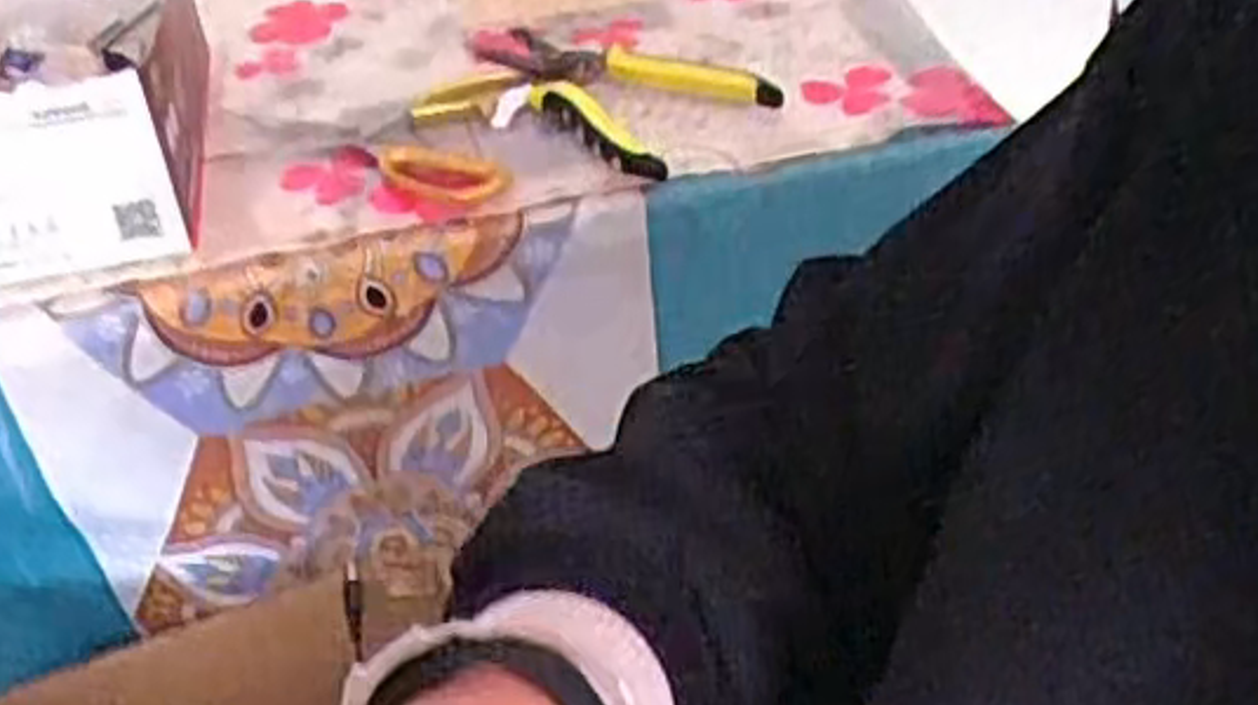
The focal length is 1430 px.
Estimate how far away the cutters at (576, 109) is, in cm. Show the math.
Edges: (468, 48), (784, 105)
True size ≈ 17.0 cm
Size in pixels = sqrt((784 - 468)^2 + (105 - 48)^2) = 321 px
Distance from the camera = focal length * true size / size in pixels = 1430 * 17.0 / 321 = 75.7 cm
